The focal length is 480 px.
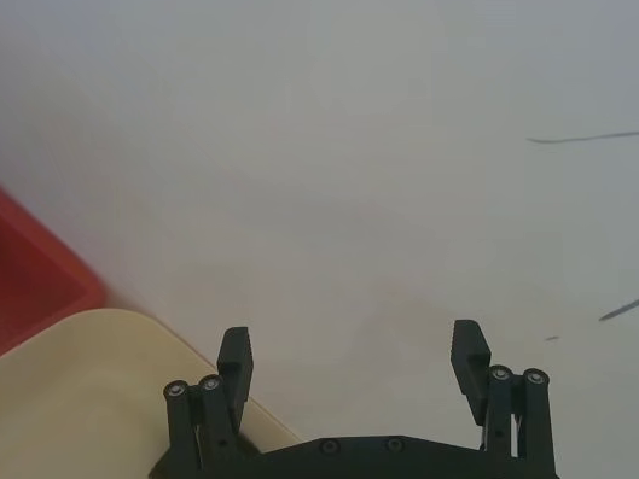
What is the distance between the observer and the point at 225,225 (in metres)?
0.288

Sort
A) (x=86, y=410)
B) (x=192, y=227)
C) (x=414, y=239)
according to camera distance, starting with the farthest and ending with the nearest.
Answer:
(x=86, y=410) → (x=192, y=227) → (x=414, y=239)

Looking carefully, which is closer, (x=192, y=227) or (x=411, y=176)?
(x=411, y=176)

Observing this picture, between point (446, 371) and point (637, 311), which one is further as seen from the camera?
point (446, 371)

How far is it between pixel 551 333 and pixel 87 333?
0.312 m

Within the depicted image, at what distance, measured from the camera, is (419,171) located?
0.209 m

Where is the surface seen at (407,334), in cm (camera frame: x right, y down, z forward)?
(4.8, 5.2, 25.4)

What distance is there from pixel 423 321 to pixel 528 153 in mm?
101

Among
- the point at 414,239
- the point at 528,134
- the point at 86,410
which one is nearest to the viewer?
the point at 528,134

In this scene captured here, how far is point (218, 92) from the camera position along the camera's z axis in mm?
246

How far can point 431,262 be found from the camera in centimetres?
22.7

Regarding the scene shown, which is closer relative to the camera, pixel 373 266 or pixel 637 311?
pixel 637 311

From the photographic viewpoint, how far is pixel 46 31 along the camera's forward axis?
11.60 inches

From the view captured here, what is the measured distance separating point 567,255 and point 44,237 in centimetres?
36.3

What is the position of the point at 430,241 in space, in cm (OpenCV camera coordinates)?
(5.2, 0.1, 22.1)

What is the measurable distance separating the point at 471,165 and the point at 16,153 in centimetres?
34.9

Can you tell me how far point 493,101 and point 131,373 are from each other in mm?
337

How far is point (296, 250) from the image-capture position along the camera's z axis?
0.880ft

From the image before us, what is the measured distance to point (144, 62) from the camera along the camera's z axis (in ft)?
0.859

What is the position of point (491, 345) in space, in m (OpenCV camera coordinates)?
(0.086, 0.053, 0.233)

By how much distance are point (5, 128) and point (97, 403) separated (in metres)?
0.222

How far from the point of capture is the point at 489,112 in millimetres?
187

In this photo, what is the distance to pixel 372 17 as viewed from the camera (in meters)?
0.195
